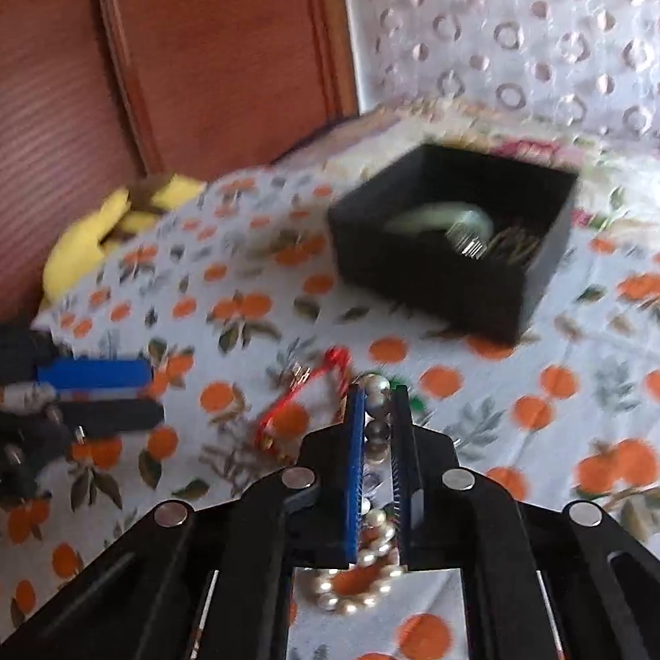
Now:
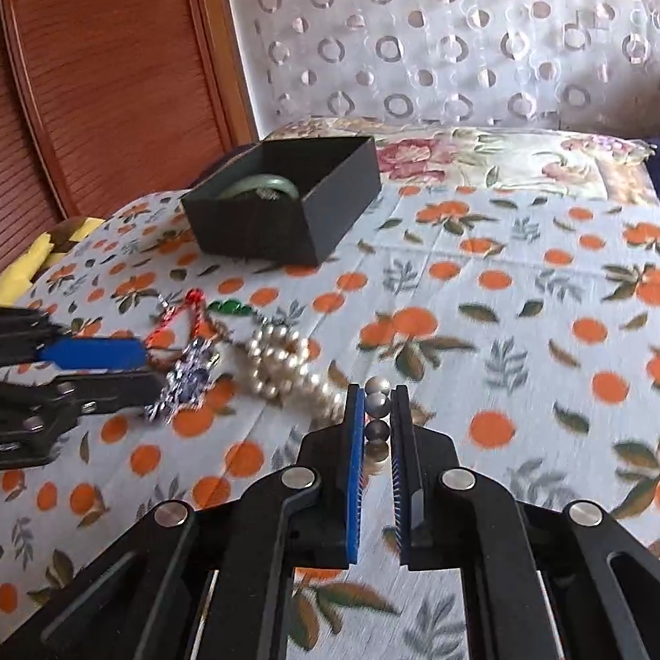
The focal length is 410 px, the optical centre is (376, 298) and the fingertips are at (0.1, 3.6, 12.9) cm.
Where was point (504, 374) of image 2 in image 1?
out of view
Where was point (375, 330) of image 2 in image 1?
[594, 468]
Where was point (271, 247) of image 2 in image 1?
[456, 308]
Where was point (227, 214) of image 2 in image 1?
[403, 253]
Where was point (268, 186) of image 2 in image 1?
[463, 226]
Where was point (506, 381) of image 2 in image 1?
out of view
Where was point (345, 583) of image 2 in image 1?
out of view
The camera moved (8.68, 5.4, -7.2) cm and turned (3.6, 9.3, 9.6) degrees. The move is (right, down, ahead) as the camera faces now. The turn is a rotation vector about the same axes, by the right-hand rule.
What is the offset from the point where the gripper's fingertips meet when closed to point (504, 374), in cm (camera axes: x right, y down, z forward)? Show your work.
In image 1: out of view, so can't triangulate
Estimated depth ≈ 20.0 cm
Right of the camera ≈ 6.5 cm
Down from the camera ≈ 3.9 cm
From the fingertips = (right, down, depth) - fingertips = (6.5, 3.9, 20.0) - (0.1, 3.6, 12.9) = (6.4, 0.3, 7.1) cm
Between the fingers? no
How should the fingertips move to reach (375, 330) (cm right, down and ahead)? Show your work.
In image 1: (594, 468)
Lens distortion: too large to triangulate
Estimated depth ≈ 23.9 cm
Right of the camera = (x - centre x) * depth / focal length = (375 - 376) * 23.9 / 410 = -0.1 cm
Down from the camera = (y - centre y) * depth / focal length = (330 - 298) * 23.9 / 410 = 1.9 cm
From the fingertips = (right, down, depth) - fingertips = (-0.1, 1.9, 23.9) - (0.1, 3.6, 12.9) = (-0.2, -1.7, 11.0) cm
Between the fingers? no
